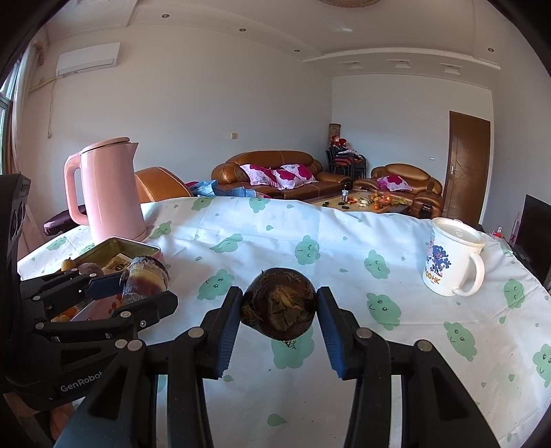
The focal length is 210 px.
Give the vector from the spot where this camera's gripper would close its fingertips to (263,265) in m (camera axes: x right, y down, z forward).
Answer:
(-0.023, 0.006, 0.192)

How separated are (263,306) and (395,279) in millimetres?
260

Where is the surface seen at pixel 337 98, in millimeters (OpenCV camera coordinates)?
(1328, -3105, 3835)

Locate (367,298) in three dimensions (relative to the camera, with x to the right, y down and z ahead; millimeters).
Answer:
(116, 79, 248)

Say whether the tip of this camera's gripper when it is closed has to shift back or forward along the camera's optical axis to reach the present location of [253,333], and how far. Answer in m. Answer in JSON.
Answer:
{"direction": "forward", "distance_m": 0.073}

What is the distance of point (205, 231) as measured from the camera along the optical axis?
409mm

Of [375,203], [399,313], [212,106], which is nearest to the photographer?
[399,313]

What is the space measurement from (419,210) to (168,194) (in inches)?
120.85

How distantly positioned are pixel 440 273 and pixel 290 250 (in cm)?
25.2

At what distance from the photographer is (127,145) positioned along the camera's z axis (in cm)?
31.7

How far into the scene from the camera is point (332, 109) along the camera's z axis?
4033mm

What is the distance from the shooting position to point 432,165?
9.823 feet

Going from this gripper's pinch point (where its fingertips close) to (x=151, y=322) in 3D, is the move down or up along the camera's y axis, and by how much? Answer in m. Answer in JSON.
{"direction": "down", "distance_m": 0.018}

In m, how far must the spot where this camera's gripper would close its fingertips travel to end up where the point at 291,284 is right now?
0.022

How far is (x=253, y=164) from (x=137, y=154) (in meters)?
1.542

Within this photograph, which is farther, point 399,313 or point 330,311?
point 399,313

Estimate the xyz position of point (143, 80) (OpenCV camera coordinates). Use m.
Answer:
(-1.583, -1.850, 1.575)

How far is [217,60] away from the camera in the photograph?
2.092m

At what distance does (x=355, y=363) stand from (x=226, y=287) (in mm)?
230

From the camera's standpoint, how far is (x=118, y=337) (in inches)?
3.16

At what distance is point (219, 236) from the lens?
0.403 metres

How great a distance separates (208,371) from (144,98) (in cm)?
279.9

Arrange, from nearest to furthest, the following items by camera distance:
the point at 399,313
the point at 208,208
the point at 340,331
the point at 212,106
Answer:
the point at 340,331 → the point at 399,313 → the point at 208,208 → the point at 212,106

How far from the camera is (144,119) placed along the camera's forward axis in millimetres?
1814

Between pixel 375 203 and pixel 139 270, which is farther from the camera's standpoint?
pixel 375 203

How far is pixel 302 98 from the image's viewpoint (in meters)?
3.392
